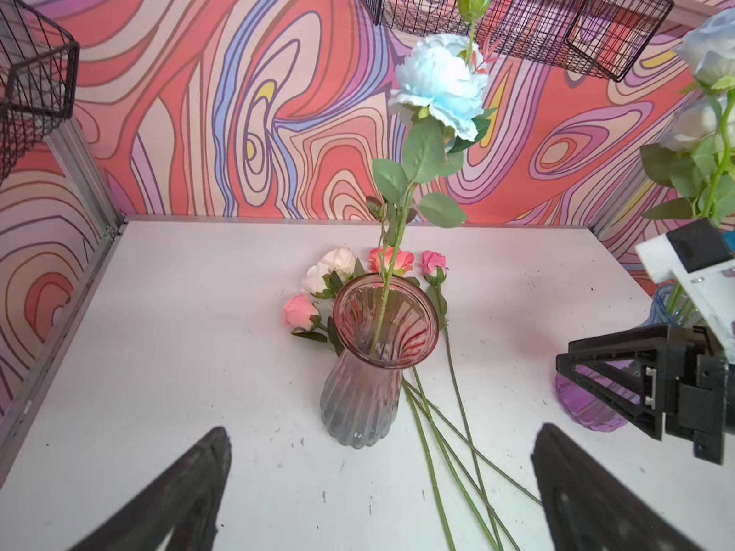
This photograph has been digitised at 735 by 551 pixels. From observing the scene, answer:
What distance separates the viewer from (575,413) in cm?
46.6

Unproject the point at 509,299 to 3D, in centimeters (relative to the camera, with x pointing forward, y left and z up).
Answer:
(62.1, -29.2, -4.5)

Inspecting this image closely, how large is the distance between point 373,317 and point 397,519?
9.24 inches

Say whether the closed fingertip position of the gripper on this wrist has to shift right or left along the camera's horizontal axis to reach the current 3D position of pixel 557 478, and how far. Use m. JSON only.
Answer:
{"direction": "right", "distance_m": 0.048}

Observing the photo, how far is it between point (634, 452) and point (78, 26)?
38.91 inches

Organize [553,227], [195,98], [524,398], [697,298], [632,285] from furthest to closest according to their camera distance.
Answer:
[553,227], [632,285], [195,98], [524,398], [697,298]

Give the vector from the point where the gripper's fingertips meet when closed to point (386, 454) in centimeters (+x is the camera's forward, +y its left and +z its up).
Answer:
(31.3, -2.3, -17.0)

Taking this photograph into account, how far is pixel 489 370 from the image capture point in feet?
1.670

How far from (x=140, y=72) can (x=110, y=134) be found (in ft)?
0.395

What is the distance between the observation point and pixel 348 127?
23.20 inches

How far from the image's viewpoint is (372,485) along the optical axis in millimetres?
384

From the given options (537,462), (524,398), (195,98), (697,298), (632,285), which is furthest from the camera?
(632,285)

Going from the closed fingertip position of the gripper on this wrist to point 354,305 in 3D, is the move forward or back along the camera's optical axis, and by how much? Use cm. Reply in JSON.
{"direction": "forward", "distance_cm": 20.5}

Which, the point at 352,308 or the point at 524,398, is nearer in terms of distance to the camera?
the point at 352,308

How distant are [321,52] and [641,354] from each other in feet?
1.839

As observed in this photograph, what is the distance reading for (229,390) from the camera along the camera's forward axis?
43.2 centimetres

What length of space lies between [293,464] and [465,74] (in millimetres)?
425

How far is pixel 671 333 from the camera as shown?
22.8cm

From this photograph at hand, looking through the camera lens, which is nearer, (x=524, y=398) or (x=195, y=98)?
(x=524, y=398)

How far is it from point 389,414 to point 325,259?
10.82 inches

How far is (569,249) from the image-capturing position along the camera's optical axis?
2.513ft

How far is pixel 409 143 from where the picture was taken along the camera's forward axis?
24.4 centimetres

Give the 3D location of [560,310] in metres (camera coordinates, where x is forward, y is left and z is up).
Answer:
(0.623, -0.400, -0.067)

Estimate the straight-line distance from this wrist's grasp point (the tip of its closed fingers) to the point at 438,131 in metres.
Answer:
0.205

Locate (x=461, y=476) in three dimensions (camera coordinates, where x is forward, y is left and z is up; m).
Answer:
(0.403, -0.124, -0.247)

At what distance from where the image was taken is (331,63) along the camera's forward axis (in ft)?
1.685

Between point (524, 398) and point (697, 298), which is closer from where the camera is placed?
point (697, 298)
